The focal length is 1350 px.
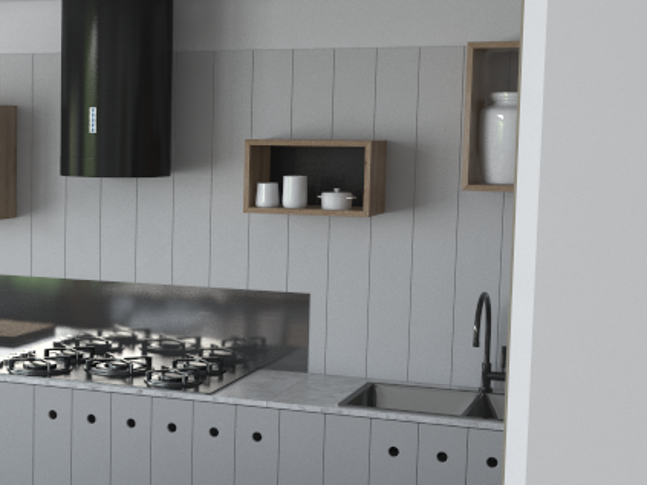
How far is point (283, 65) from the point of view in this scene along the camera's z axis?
5.03m

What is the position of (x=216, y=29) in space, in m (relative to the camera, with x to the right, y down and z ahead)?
(-0.40, -0.80, 5.09)

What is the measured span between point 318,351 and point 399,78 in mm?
1030

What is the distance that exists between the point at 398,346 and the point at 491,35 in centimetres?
114

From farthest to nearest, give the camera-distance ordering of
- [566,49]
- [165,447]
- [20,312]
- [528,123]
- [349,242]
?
[20,312]
[349,242]
[165,447]
[528,123]
[566,49]

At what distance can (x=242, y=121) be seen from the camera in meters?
5.08

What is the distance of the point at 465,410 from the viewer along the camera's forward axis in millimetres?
4507

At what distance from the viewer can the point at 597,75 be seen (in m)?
1.16

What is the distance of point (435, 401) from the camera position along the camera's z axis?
486 cm

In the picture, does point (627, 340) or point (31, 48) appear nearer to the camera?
point (627, 340)

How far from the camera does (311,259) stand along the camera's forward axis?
505 cm

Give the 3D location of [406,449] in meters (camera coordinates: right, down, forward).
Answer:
(0.26, 0.66, 4.43)

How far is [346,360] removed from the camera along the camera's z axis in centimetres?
505

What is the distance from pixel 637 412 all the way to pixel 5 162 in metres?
4.37

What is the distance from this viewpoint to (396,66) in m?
4.92

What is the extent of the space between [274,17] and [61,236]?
120cm

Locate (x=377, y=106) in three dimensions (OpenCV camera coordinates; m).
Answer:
(0.18, -0.49, 4.95)

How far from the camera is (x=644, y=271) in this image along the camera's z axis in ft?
3.82

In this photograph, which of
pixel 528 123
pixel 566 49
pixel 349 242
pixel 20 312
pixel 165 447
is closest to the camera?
pixel 566 49

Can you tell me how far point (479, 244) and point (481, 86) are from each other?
1.81ft

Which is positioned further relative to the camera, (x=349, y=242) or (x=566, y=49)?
(x=349, y=242)

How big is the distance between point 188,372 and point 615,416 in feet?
12.6

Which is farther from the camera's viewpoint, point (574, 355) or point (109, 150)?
point (109, 150)
